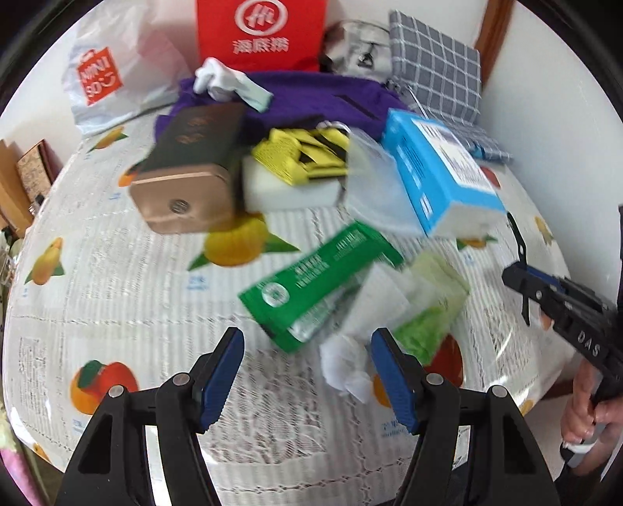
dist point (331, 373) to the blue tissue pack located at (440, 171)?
approximately 19cm
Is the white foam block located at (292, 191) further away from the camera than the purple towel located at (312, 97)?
no
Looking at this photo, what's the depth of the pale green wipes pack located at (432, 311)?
approximately 14cm
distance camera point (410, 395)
approximately 7cm
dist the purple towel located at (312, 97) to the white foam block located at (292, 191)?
approximately 27cm
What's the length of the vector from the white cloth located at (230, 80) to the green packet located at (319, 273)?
approximately 29cm
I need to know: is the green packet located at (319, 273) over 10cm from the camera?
yes
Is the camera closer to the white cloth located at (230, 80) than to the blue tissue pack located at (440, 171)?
no
